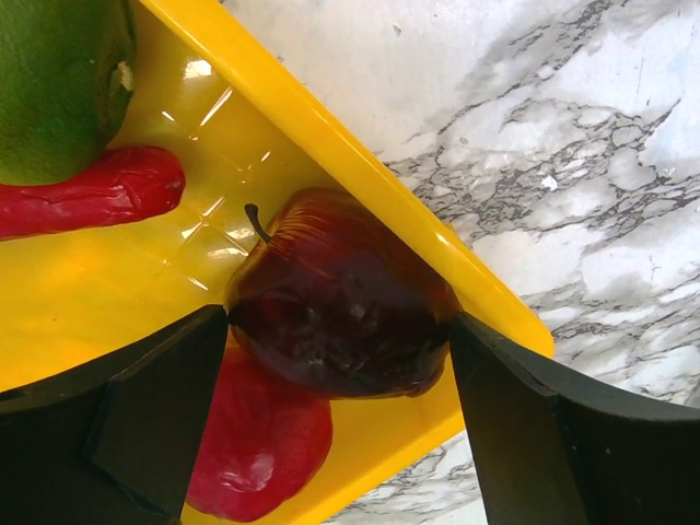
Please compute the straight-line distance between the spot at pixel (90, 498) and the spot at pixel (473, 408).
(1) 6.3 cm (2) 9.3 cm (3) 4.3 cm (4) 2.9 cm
2
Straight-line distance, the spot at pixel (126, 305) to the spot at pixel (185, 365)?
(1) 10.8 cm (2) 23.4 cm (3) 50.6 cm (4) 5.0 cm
1
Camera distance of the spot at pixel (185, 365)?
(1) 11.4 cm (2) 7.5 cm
1
